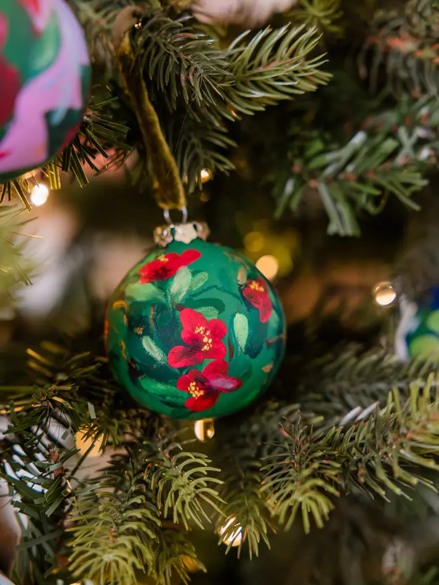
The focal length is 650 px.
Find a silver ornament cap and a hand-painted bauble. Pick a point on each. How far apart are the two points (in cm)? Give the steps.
Silver ornament cap: at (180, 231), depth ≈ 30.0 cm
Hand-painted bauble: at (195, 328), depth ≈ 27.0 cm
Difference across the image ≈ 4.4 cm
Depth difference = 30.0 - 27.0 = 3.0 cm
Straight-line distance = √(difference across the image² + depth difference²) = √(4.4² + 3.0²) = 5.3 cm
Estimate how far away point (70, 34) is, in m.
0.22
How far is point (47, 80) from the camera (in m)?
0.22
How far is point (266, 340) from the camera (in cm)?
28.5
